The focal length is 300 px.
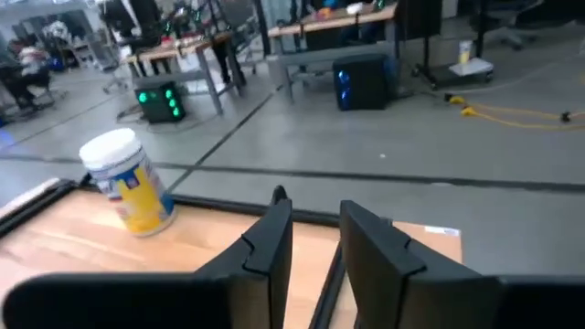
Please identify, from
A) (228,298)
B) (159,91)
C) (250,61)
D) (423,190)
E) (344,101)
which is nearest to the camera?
(228,298)

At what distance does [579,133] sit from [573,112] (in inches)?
13.04

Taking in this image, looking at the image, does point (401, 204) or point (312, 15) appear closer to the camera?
point (401, 204)

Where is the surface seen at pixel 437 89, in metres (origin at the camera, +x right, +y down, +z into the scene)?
(1.510, -0.769, 3.043)

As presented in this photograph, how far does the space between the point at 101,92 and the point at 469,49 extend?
5795 millimetres

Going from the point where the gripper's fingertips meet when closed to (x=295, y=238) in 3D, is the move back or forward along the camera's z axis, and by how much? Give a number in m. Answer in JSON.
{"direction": "forward", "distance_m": 0.449}

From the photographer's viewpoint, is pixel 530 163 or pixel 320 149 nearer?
pixel 530 163

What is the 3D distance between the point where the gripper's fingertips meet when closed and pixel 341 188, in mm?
1993

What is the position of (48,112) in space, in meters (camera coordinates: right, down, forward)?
(-4.211, -0.884, 5.112)

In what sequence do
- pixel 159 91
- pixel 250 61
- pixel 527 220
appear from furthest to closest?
pixel 250 61 > pixel 159 91 > pixel 527 220

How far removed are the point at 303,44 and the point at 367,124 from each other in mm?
1365

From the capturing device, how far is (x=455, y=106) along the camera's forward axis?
271.3cm

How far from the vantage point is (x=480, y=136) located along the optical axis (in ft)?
7.34

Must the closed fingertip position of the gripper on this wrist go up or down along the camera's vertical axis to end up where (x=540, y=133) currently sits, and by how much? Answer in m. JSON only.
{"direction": "up", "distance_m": 0.233}

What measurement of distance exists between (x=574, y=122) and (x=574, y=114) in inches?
5.50

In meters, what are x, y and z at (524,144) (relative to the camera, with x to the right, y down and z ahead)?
(1.624, -0.131, 2.044)

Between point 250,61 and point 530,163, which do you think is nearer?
point 530,163

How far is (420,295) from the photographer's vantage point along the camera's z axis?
55 millimetres

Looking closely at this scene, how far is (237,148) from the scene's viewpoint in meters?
2.88

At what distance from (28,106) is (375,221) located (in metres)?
6.88

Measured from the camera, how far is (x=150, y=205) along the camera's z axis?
2.023ft

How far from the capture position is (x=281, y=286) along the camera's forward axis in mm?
79

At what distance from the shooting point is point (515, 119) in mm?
2333

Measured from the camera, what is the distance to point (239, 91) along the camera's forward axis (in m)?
4.28

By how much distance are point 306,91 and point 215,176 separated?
1871 mm

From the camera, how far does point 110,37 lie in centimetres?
402.9

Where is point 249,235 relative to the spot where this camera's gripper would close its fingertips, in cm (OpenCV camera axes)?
(-2.1, 0.0, -3.4)
